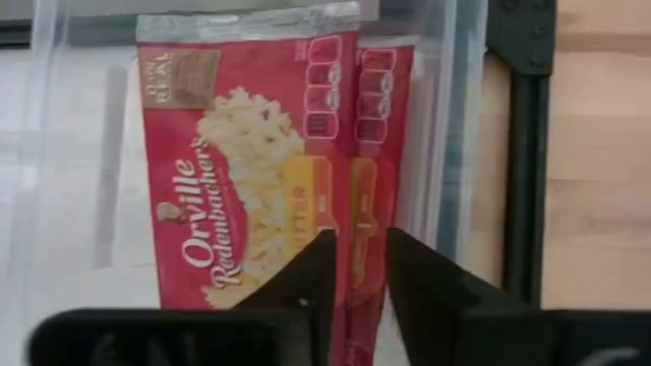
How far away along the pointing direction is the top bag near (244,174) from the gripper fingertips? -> About 44 millimetres.
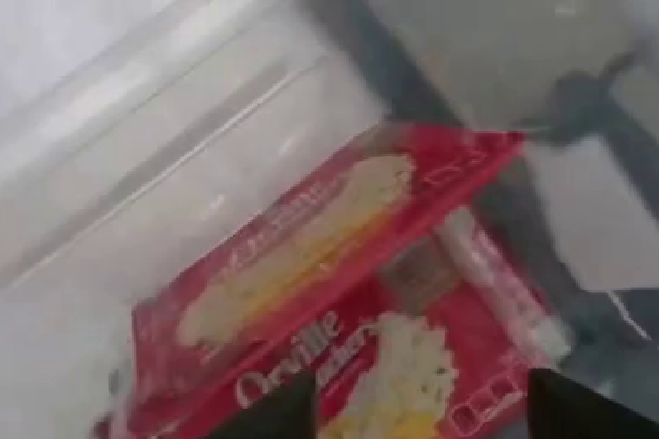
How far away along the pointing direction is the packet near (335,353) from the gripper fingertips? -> About 99 millimetres.
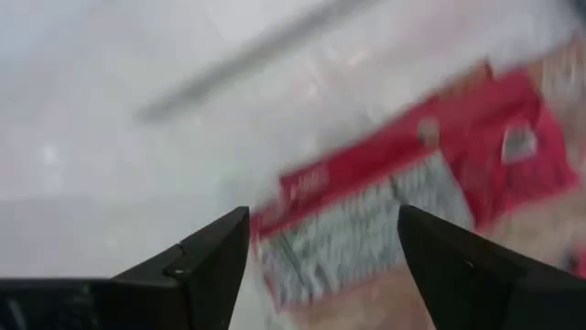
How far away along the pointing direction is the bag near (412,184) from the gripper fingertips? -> About 28 millimetres.
